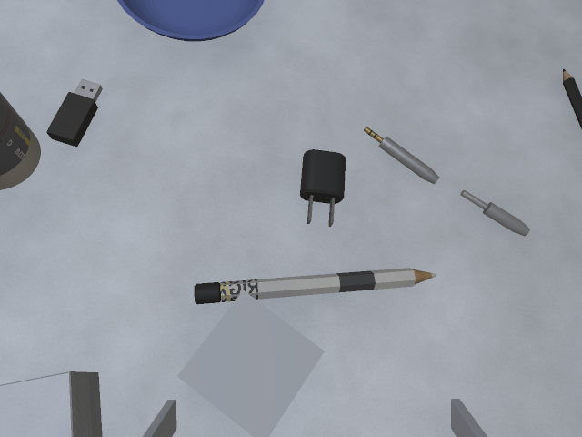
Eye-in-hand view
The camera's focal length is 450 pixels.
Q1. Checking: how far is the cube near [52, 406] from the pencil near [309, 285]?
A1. Somewhere around 12.9 cm.

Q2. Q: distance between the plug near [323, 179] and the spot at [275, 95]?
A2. I'd say 7.3 cm.

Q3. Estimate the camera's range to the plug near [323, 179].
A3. 25.8 cm.

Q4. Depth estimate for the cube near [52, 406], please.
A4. The camera is 18.0 cm from the cube near [52, 406].

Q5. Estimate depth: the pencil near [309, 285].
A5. 24.3 cm, roughly.

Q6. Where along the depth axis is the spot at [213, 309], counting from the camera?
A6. It's roughly 24.2 cm from the lens.

